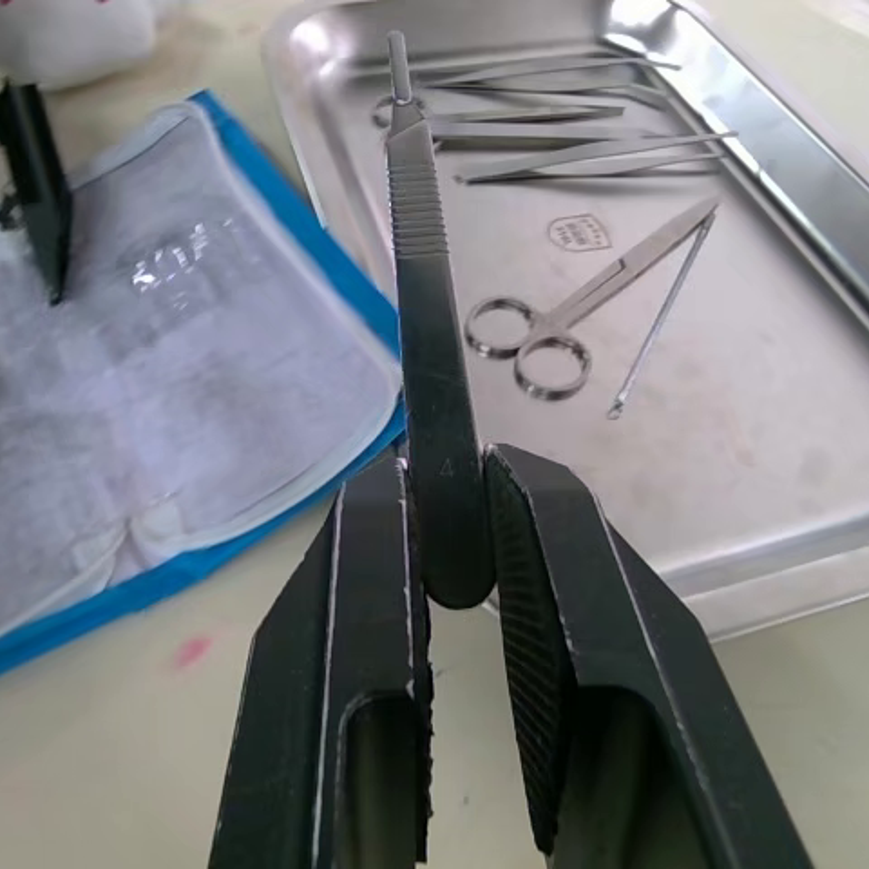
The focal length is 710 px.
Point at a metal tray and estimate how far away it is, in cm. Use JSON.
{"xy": [739, 388], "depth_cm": 23.0}
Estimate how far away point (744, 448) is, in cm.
21.7
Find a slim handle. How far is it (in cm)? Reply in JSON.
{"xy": [426, 346], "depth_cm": 10.9}
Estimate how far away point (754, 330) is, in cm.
24.4
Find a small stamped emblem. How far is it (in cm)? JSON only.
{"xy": [580, 234], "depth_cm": 26.7}
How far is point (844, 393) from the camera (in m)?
0.229
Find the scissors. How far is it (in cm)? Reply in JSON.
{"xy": [594, 299], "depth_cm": 24.8}
